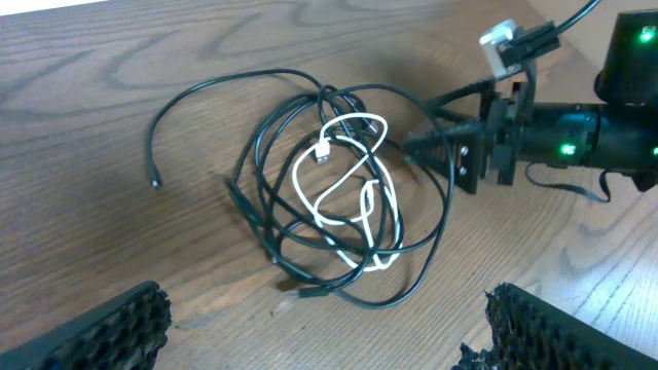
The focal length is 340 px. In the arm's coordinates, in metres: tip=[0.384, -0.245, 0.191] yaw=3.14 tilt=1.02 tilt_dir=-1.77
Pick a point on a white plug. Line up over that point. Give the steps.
White plug: pixel (323, 149)
Spot straight below the gripper: (249, 352)
Gap right in the image ≈ 0.052 m
Gap up in the image ≈ 0.195 m
Image right, in the arm's axes = (cos(yaw), sin(yaw)) = (cos(3.14), sin(3.14)) = (-1.000, 0.002)
Image up, in the arm's axes = (-sin(yaw), cos(yaw)) = (-0.002, -1.000)
Move = gap right × image right + gap up × image up = 0.052 × (-1.000, 0.002) + 0.195 × (-0.002, -1.000) = (-0.052, -0.195) m
New position = tip + move = (0.384, -0.245) + (-0.052, -0.195) = (0.332, -0.440) m
Length of the move = √((-0.052)² + (-0.195)²) = 0.202 m
Lined up before the move (within 0.02 m)? 0.202 ≥ 0.02, so no
